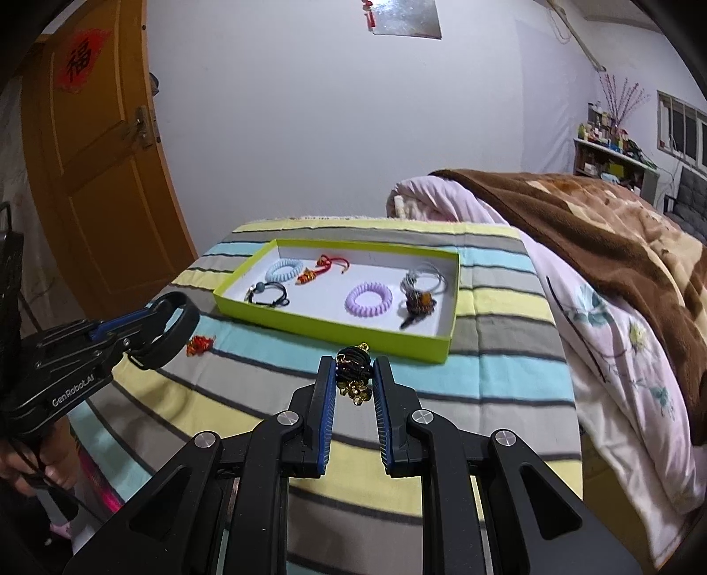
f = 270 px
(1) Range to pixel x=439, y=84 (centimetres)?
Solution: About 105.8 centimetres
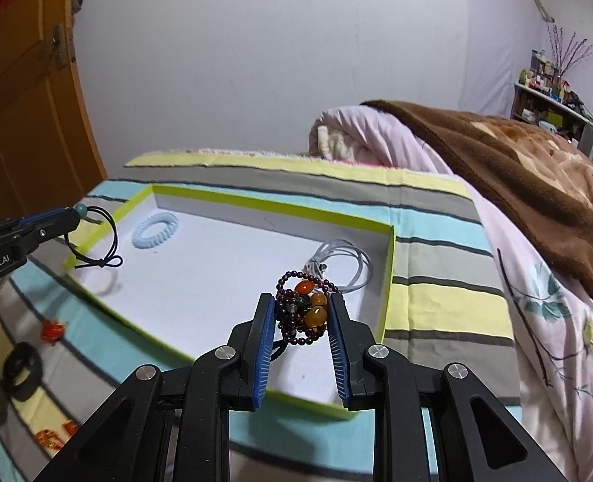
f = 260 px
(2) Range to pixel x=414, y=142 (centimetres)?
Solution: About 44.5 centimetres
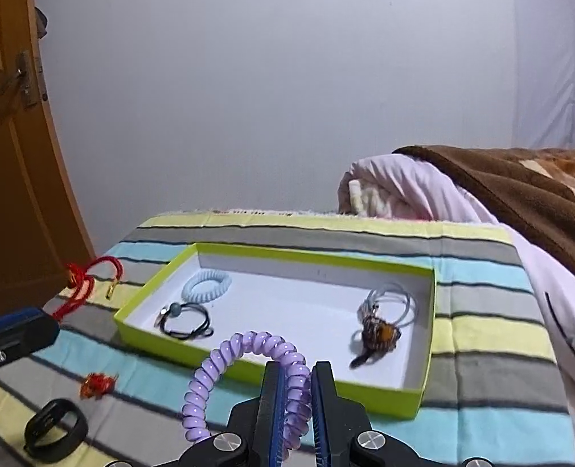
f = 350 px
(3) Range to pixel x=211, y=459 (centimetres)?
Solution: About 6.3 centimetres
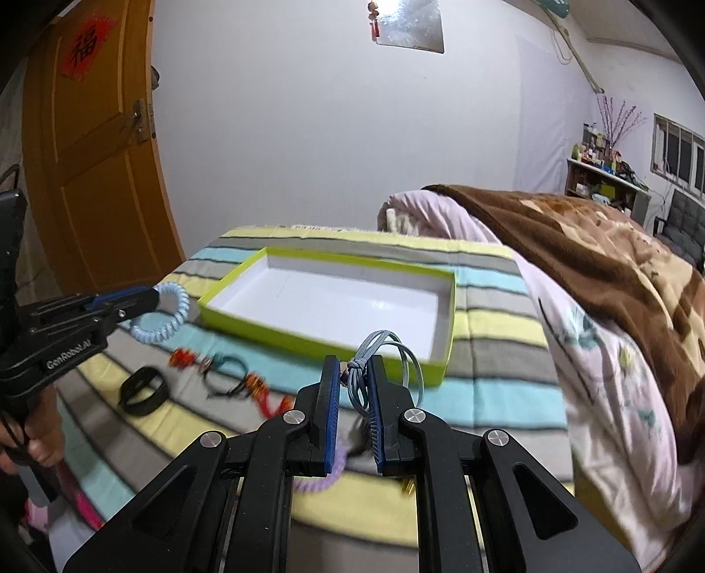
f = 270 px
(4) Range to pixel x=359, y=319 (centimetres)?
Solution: About 29.9 centimetres
